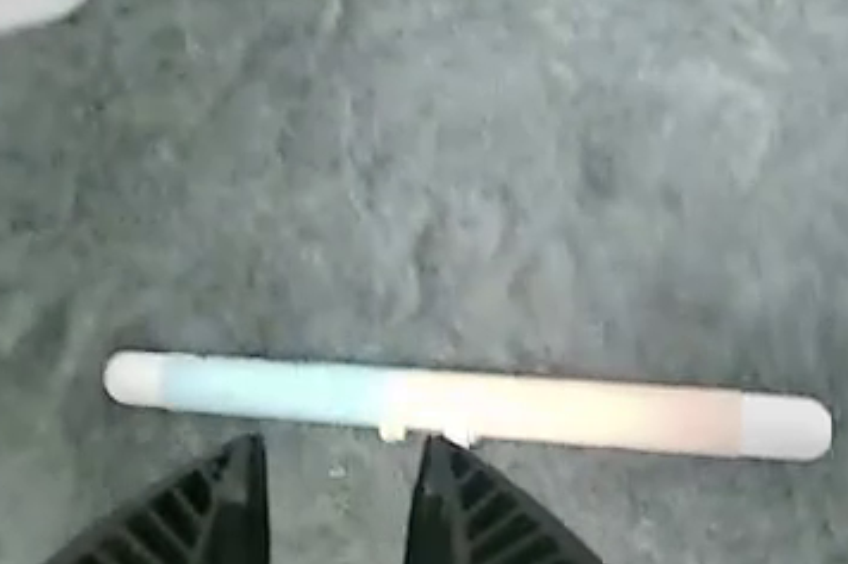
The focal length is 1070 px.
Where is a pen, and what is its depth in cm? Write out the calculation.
Position in the image: (468, 405)
Opposite edges: (102, 384), (832, 433)
Span in pixels = √((832 − 102)² + (433 − 384)²) = 732 px
Physical span ≈ 14.8 cm
Depth = focal length × physical span / span in pixels = 1070 × 14.8 / 732 = 21.6 cm
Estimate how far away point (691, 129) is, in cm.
21.8
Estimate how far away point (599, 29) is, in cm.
22.9
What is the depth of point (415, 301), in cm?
22.6
